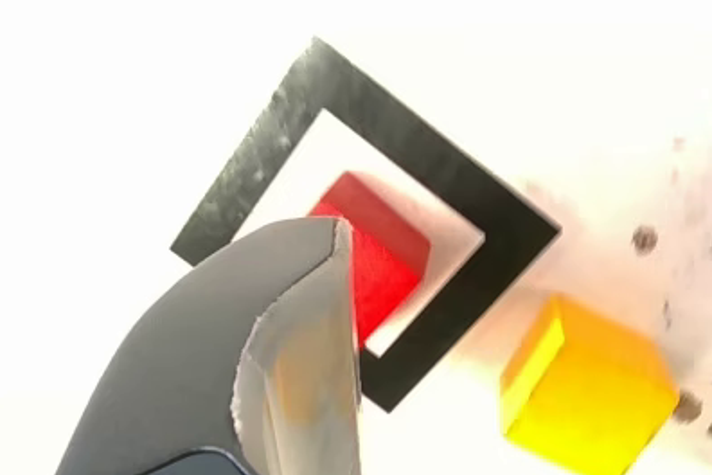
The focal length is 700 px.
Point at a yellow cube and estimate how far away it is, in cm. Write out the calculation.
Pixel: (587, 384)
Endpoints: (513, 356), (658, 429)
Size in the image = √((658 - 513)² + (429 - 356)²) = 162 px
Real size ≈ 5.2 cm
Depth = focal length × real size / size in the image = 700 × 5.2 / 162 = 22.5 cm
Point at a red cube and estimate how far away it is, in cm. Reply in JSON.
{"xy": [391, 249], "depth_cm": 21.0}
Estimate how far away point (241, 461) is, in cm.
7.1
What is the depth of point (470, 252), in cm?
24.5
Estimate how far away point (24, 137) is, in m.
0.262
